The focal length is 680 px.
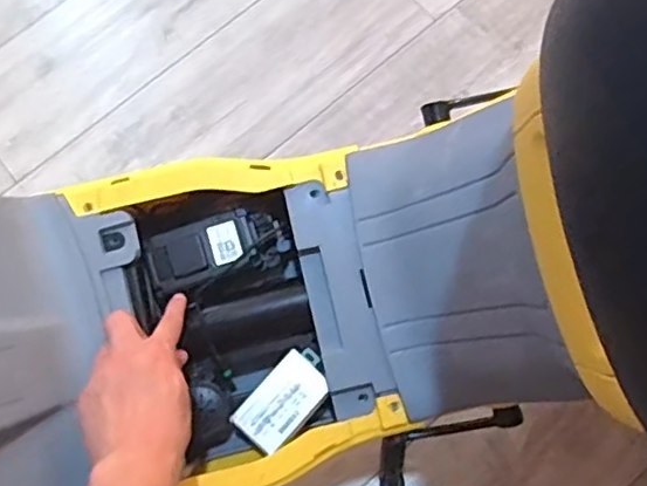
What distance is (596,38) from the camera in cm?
24.3

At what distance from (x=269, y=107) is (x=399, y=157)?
0.368 m

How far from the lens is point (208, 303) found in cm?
61.2

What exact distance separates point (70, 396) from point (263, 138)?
1.498 ft

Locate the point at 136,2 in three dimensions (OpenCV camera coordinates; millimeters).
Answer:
(-269, -345, 980)

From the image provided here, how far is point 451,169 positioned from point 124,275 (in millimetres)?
290

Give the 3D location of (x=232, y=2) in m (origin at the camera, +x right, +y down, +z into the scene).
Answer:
(-0.127, -0.334, 0.946)

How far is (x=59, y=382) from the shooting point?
1.727 feet

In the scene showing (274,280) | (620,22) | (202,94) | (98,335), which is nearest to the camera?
(620,22)

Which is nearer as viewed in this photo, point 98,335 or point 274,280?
point 98,335

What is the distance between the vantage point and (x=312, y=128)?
905mm

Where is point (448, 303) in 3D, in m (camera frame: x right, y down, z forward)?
(0.099, 0.048, 0.537)

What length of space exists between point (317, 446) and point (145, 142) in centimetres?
50.0

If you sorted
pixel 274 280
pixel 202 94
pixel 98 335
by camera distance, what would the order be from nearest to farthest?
pixel 98 335 → pixel 274 280 → pixel 202 94

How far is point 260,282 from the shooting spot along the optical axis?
0.629m

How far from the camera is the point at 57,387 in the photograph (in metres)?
0.525

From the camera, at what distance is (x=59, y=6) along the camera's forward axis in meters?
0.986

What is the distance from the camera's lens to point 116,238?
1.967 feet

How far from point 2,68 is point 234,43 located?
0.334 meters

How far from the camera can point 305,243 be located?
585mm

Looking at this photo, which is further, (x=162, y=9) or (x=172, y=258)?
(x=162, y=9)

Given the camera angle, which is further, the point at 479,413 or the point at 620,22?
the point at 479,413

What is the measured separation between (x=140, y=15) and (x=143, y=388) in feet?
2.146
